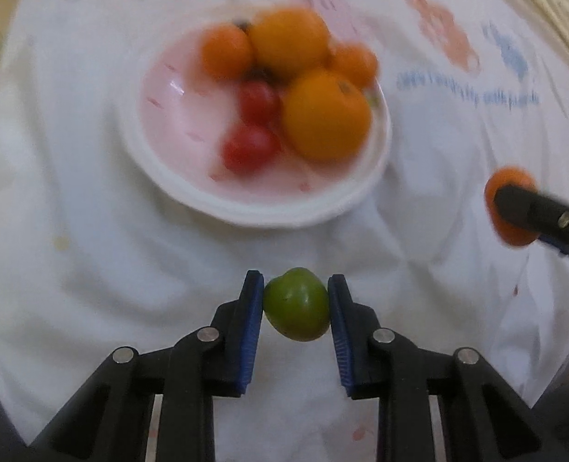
For the small green fruit seen at x=296, y=305 versus point x=260, y=354, the deeper object is point x=260, y=354.
Of point x=408, y=24 and point x=206, y=99, the more remote from the camera is point x=408, y=24.
The scene depth at point x=478, y=42 is 264 mm.
From the camera's viewpoint, the farther of point x=234, y=333 and point x=414, y=9 is point x=414, y=9.
The picture puts point x=210, y=119 at a depth of 185 mm.
distance from point x=414, y=9 to the small green fruit seen at x=296, y=305 is roughly 369 mm
